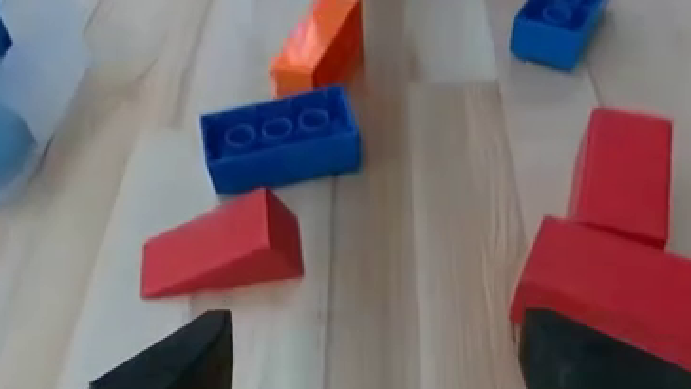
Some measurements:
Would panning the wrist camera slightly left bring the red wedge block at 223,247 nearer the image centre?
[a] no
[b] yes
b
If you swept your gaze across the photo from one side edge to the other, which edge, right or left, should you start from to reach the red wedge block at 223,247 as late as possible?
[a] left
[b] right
b
